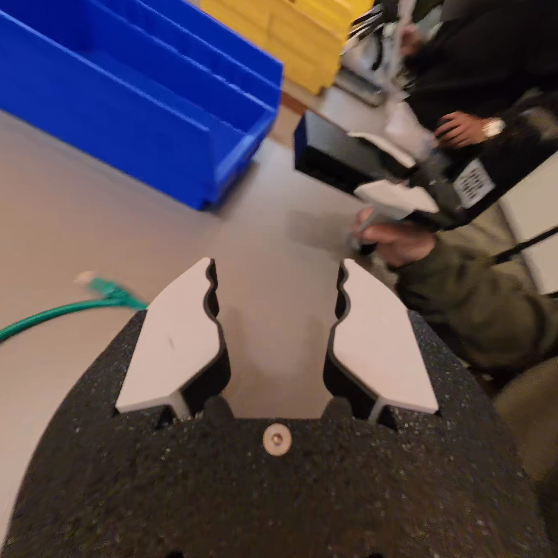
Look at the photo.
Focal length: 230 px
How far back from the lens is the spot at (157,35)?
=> 311 mm
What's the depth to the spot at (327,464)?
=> 45 mm
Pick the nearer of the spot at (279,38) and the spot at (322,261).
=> the spot at (322,261)
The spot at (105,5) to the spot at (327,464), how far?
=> 520 mm
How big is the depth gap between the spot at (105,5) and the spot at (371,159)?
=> 87 mm
